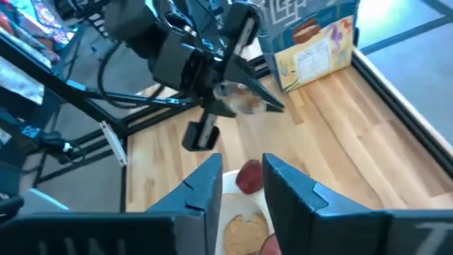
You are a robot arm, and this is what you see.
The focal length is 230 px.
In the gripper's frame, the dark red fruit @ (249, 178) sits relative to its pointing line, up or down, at 22.6 centimeters down.
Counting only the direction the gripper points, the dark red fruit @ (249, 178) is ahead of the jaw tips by 33.8 centimeters.
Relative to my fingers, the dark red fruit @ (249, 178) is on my right.
